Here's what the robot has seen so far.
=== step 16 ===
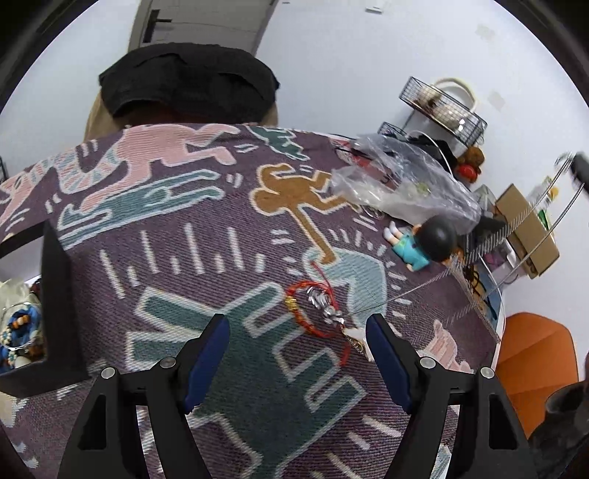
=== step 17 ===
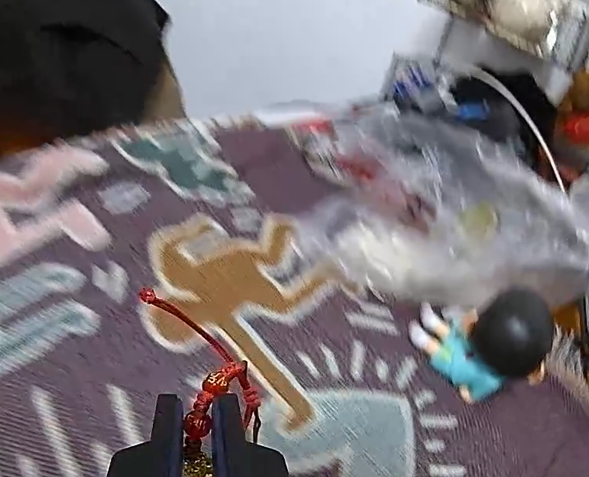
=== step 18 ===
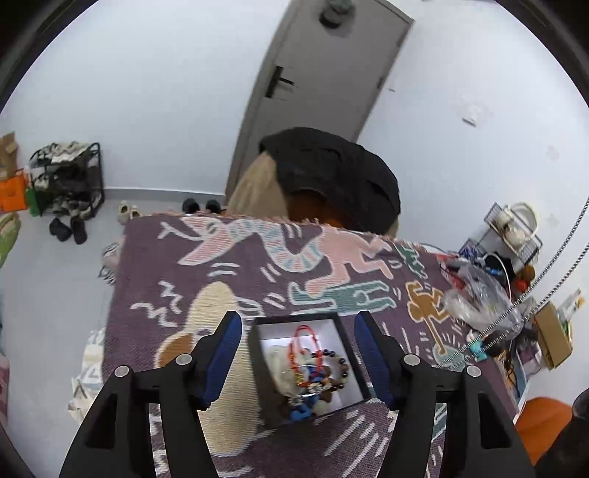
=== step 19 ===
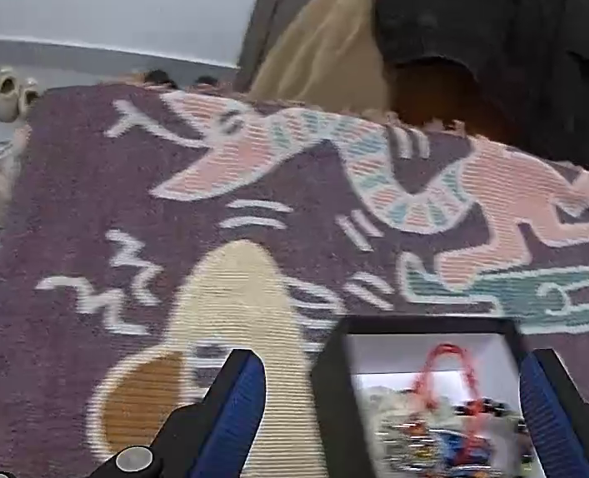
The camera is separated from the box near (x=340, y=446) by 22 cm.
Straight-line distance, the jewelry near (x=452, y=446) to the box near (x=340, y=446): 5 cm.
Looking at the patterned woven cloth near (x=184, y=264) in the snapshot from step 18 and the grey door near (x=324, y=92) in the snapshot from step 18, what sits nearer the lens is the patterned woven cloth.
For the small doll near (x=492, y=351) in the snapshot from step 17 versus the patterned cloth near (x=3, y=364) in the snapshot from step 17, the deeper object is the small doll.
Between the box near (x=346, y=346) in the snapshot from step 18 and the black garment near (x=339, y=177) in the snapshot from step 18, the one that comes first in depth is the box.
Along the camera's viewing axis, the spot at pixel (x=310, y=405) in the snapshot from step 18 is 18 cm out.
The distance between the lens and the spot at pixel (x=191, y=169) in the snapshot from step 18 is 142 cm.
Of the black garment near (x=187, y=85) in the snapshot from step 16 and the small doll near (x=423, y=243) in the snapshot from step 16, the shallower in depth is the small doll.
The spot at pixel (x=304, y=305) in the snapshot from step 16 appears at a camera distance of 21 cm.
